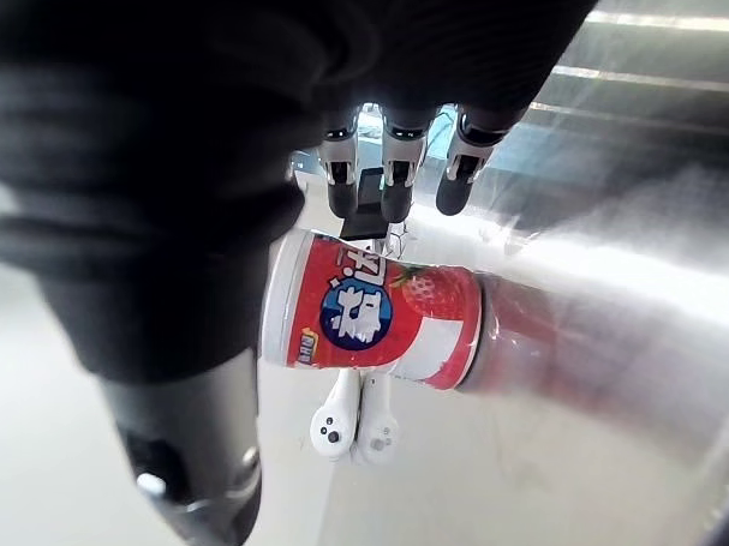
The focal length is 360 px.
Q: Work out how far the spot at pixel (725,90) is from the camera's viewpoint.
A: The camera is 13.5 cm from the spot at pixel (725,90).
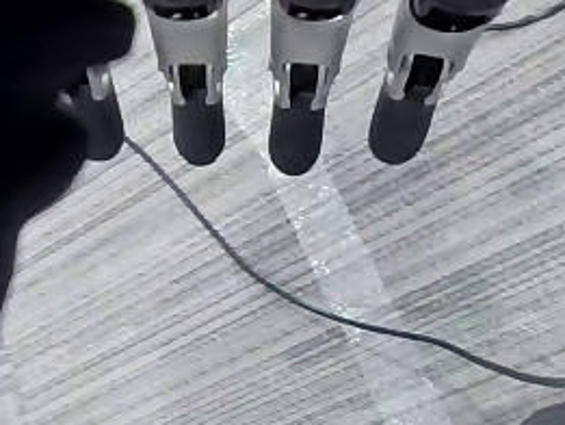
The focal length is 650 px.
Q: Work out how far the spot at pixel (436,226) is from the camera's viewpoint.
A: The camera is 62.5 cm from the spot at pixel (436,226).
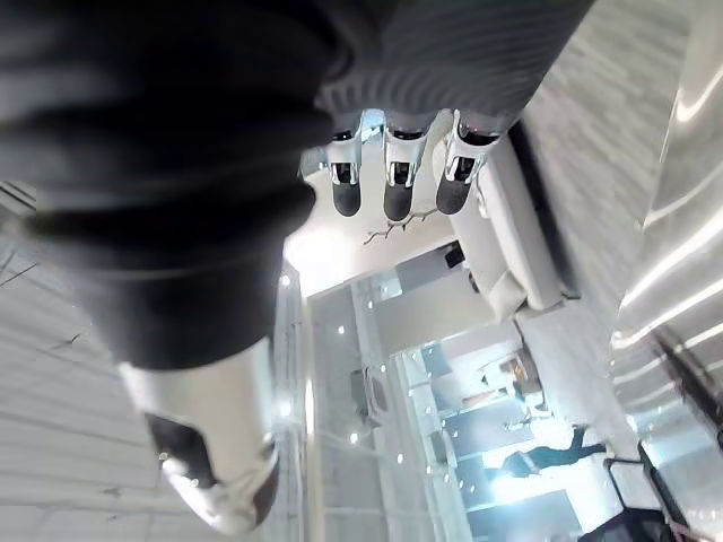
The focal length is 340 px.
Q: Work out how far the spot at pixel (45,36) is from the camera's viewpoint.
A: The camera is 3.8 cm from the spot at pixel (45,36).
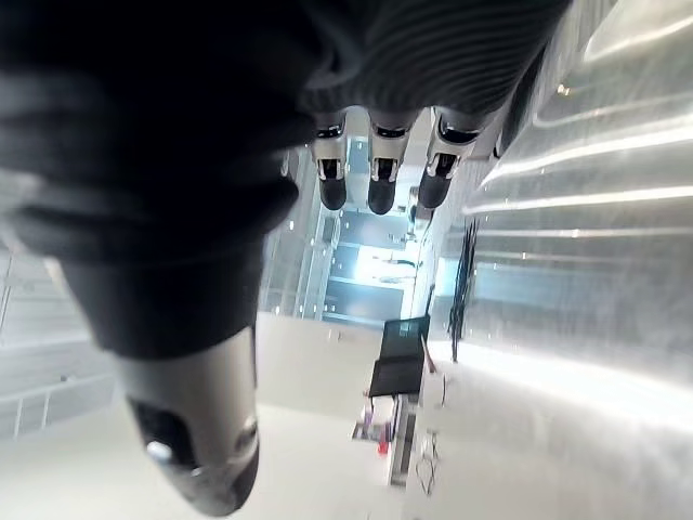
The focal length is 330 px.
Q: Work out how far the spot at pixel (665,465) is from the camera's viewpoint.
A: The camera is 9.1 cm from the spot at pixel (665,465).
